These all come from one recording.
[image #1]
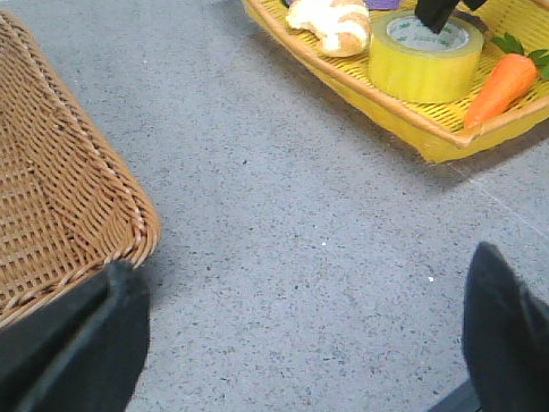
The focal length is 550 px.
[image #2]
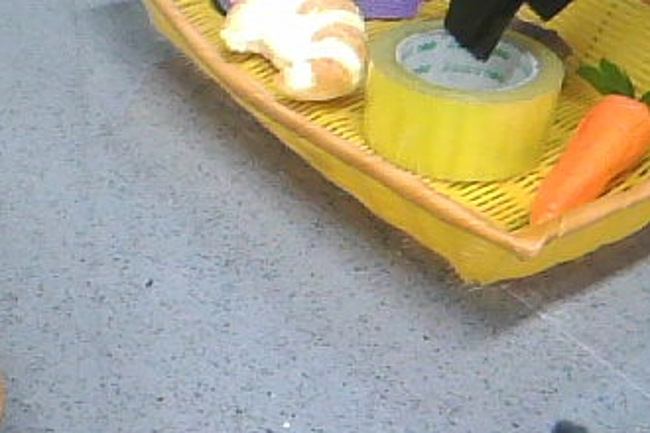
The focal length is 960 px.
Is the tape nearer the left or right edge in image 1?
right
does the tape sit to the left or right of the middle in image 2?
right
